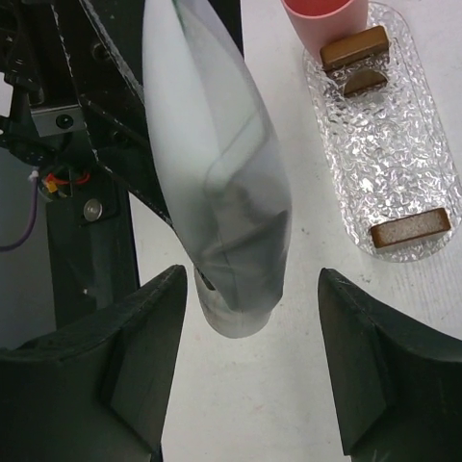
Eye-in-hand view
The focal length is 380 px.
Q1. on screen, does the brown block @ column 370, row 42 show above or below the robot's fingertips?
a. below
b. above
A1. b

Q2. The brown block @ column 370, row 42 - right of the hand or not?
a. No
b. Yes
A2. b

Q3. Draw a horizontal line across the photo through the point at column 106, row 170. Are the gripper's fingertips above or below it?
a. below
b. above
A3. a

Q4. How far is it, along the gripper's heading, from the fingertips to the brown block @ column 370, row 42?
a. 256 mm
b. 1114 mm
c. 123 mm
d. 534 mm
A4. a

